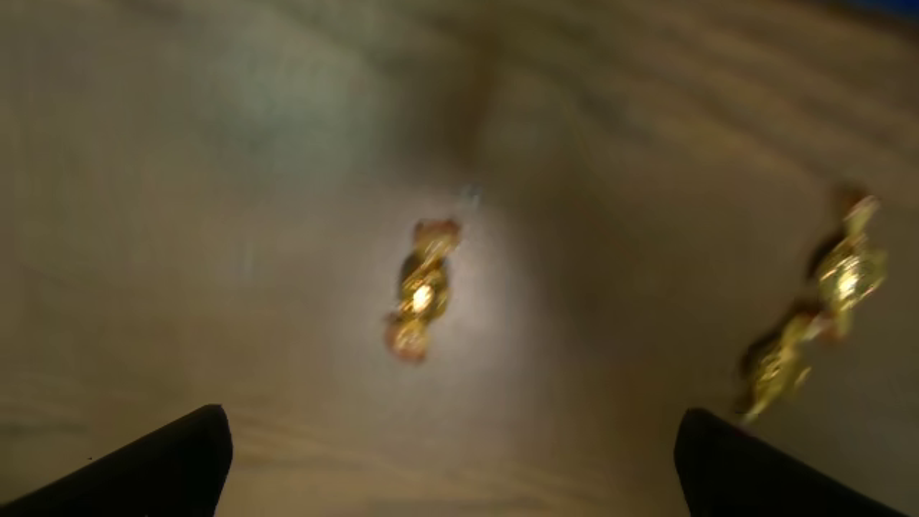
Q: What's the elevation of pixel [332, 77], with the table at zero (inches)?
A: 0.0 in
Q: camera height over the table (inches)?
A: 7.2 in
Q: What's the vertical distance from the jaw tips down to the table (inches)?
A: 3.9 in
